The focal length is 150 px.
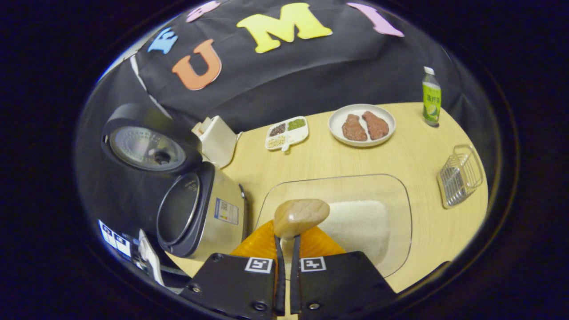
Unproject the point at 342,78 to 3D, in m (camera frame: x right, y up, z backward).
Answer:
(0.252, 0.417, -0.486)

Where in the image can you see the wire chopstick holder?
[459, 175]

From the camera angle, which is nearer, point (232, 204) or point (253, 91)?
point (232, 204)

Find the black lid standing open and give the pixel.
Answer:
[147, 146]

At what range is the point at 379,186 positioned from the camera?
253 mm

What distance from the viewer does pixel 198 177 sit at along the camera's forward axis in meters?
0.249

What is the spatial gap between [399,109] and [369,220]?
446 mm

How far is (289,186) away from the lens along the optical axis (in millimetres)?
365

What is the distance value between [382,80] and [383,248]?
70.5cm

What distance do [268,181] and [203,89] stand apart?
25.36 inches

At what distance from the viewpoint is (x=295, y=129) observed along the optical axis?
505 mm

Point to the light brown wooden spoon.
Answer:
(300, 216)

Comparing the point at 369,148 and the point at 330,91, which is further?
the point at 330,91

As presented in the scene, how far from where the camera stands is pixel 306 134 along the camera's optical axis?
0.464m

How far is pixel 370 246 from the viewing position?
17.6 centimetres

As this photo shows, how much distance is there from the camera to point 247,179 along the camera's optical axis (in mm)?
448

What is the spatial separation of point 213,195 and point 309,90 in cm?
60.3

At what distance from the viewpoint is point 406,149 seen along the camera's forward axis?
10.48 inches

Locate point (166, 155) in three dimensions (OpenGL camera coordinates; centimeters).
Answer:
(-26.0, 1.9, -23.2)

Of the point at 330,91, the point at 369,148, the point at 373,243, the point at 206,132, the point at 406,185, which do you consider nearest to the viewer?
the point at 373,243
